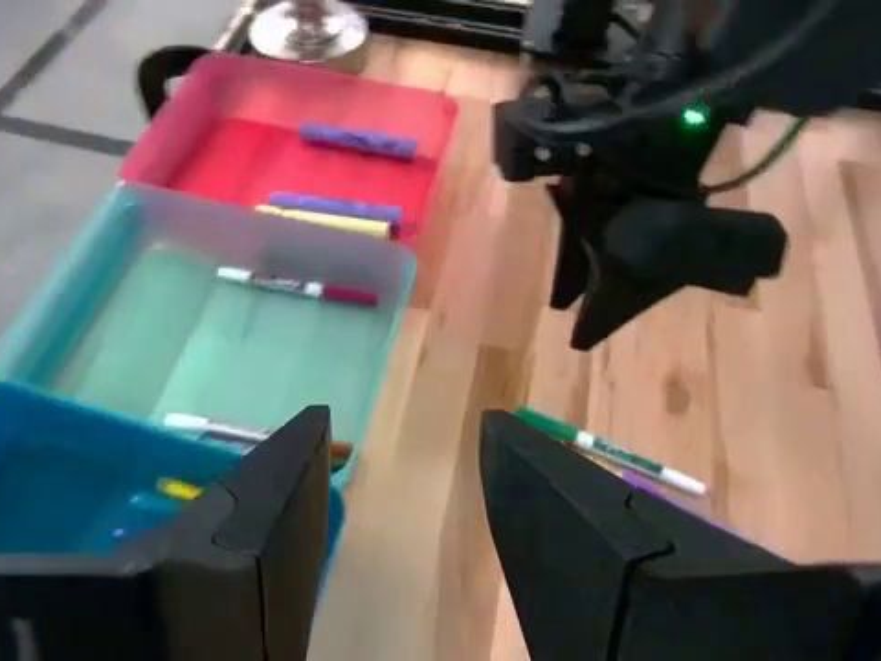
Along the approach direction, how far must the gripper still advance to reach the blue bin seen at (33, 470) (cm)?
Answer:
25.9 cm
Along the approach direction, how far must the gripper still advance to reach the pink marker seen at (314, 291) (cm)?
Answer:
37.1 cm
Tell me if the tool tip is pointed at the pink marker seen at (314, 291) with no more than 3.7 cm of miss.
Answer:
no
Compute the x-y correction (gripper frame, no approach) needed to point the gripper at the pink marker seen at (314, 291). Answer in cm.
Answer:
5.0 cm to the left, 7.6 cm down
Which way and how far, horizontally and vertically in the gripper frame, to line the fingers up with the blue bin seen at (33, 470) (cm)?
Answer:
24.0 cm to the left, 17.5 cm down
